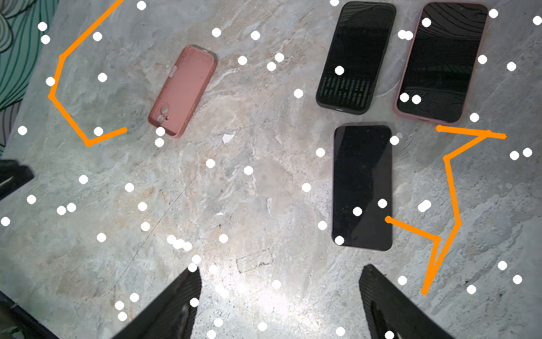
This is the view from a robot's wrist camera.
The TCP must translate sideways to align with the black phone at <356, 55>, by 112 mm right.
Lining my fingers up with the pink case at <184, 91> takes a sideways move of 165 mm left.
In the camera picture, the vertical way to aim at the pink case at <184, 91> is up.
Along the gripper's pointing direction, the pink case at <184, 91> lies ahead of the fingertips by 300 mm.
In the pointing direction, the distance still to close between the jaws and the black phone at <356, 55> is 241 mm.
